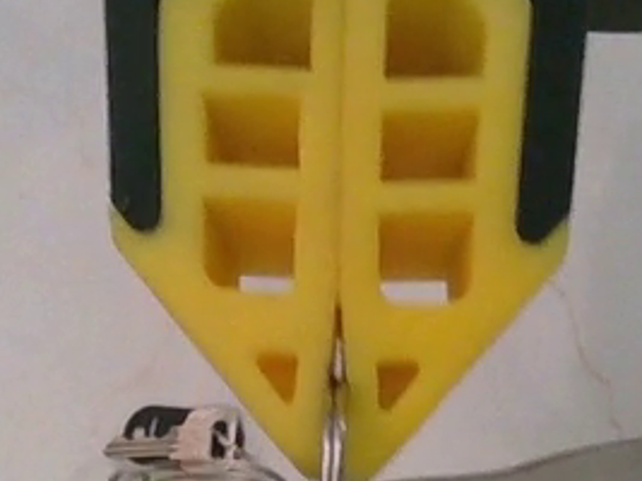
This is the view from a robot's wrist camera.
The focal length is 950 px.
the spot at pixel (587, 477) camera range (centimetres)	26.8
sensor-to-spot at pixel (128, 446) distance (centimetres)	33.1
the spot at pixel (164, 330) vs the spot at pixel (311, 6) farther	spot at pixel (164, 330)
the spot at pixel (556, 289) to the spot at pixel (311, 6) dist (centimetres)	21.1
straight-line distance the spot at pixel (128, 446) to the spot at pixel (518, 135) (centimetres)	25.9
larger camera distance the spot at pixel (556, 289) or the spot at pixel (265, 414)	spot at pixel (556, 289)
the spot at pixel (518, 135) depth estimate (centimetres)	10.3
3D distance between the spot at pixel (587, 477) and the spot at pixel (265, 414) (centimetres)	18.8
